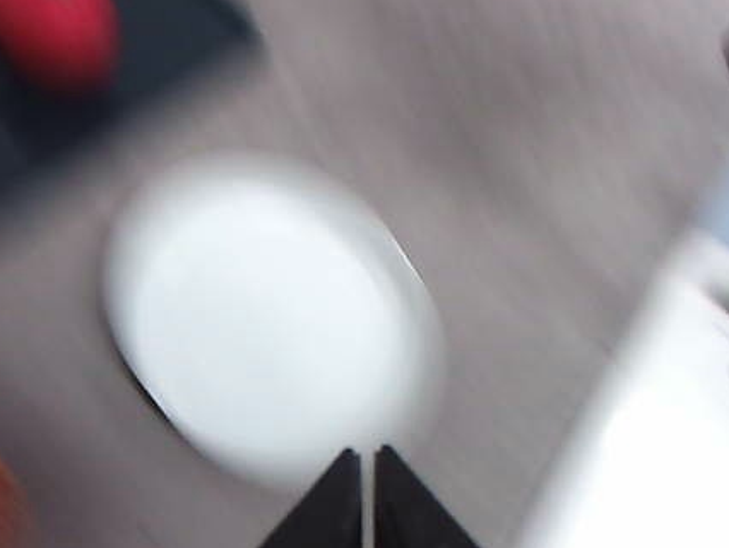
* **spatial distance the spot at pixel <247, 476> to the plate at <272, 317>:** 99 millimetres
* **depth of the spot at pixel <52, 184>:** 484 millimetres
* **the spot at pixel <82, 329> depth estimate:** 444 millimetres
* **distance from camera to the plate at <272, 317>:** 475 millimetres
* **deeper object, the spot at pixel <247, 476> vs the spot at pixel <726, 476>:** the spot at pixel <726, 476>
* **d(the spot at pixel <726, 476>, the spot at pixel <464, 456>):** 179 millimetres
* **camera-to-spot at pixel <464, 456> distance:** 465 millimetres
* **distance camera to the spot at pixel <334, 440>:** 443 millimetres
